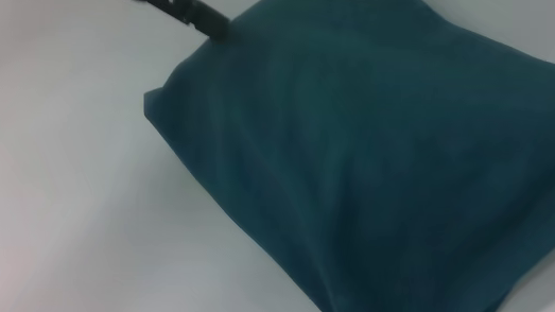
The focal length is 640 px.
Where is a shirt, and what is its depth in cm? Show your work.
Position in the image: (394, 167)
Edge pixels: (269, 254), (501, 44)
Size in pixels = √((501 − 269)² + (254 − 44)²) = 313 px
True size ≈ 21.8 cm
Depth = focal length × true size / size in pixels = 640 × 21.8 / 313 = 44.6 cm
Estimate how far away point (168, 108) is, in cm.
49.6
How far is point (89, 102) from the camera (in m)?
0.533
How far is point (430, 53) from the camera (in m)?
0.465
